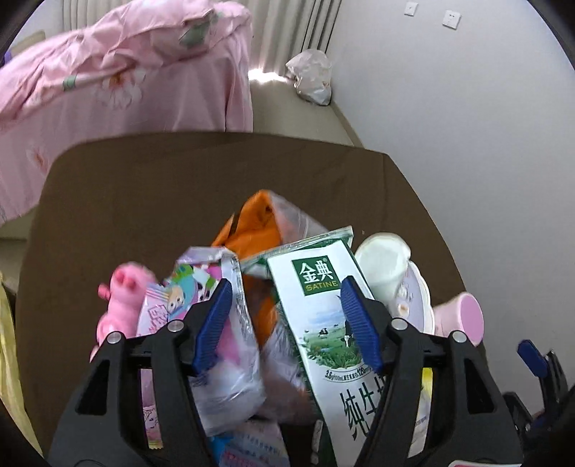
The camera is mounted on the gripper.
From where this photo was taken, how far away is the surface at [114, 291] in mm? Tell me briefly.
That's 102 mm.
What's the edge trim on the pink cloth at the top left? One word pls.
Ruffled
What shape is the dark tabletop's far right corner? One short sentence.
It's rounded.
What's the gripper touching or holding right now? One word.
Carton
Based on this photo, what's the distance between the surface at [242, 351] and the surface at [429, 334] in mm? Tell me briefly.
Around 81 mm, point to point.
